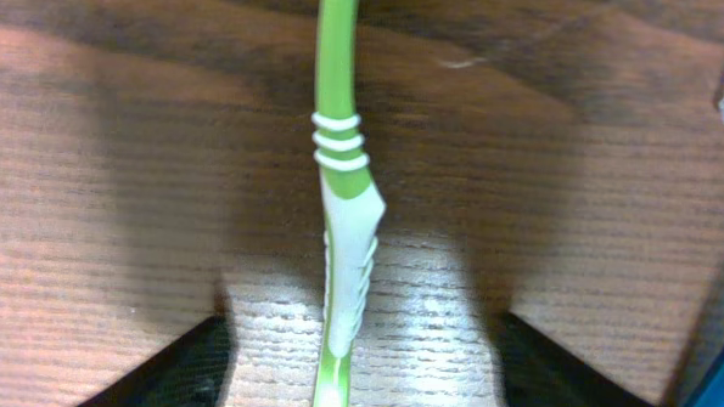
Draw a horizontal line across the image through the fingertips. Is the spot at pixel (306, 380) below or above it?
below
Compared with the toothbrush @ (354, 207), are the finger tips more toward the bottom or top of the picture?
bottom
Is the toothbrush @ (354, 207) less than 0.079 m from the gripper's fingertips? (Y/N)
Y
